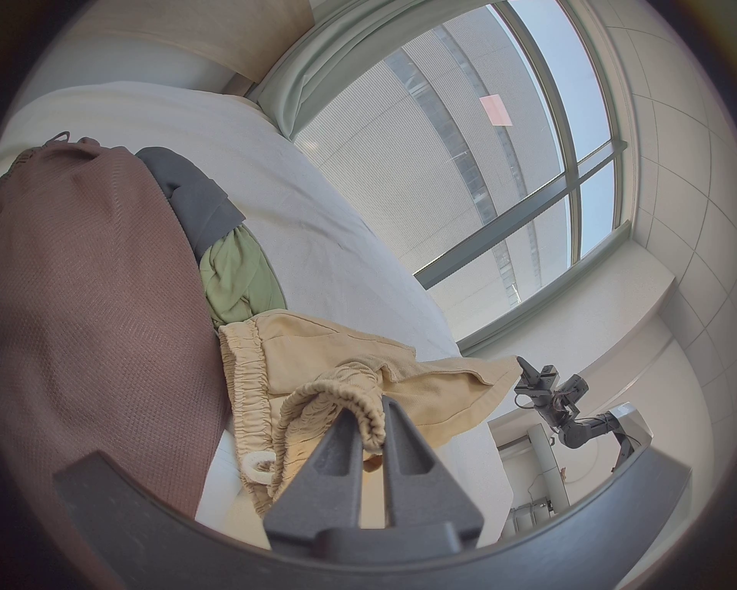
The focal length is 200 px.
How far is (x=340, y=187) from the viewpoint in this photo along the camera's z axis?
1.040 metres

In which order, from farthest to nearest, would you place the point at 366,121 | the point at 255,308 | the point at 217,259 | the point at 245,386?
the point at 366,121
the point at 255,308
the point at 217,259
the point at 245,386

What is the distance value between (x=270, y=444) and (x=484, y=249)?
5.048 feet

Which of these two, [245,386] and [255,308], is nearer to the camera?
[245,386]

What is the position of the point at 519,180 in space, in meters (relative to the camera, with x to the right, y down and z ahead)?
(1.089, -0.829, 1.081)

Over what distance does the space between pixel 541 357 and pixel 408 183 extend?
196.1 centimetres

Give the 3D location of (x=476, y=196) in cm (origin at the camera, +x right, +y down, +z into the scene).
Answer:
(73.9, -67.6, 115.7)

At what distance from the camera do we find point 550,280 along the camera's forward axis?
1677 millimetres

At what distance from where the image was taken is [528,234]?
51.24 inches

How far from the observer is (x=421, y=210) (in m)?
1.193

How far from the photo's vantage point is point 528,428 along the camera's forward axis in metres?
1.590

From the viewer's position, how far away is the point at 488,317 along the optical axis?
1.870m

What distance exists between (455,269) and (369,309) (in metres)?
1.153

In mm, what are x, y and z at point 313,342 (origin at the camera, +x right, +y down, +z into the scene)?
(-61, 51, 212)

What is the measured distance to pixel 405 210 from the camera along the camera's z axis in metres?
1.185

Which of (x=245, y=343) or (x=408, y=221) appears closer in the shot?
(x=245, y=343)

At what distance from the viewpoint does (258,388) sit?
132mm

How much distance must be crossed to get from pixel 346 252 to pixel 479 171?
1.153 m

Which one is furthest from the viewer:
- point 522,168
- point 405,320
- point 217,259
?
point 522,168

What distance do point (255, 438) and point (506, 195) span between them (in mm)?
1721

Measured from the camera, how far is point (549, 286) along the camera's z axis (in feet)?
5.089

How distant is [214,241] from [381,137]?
3.586ft
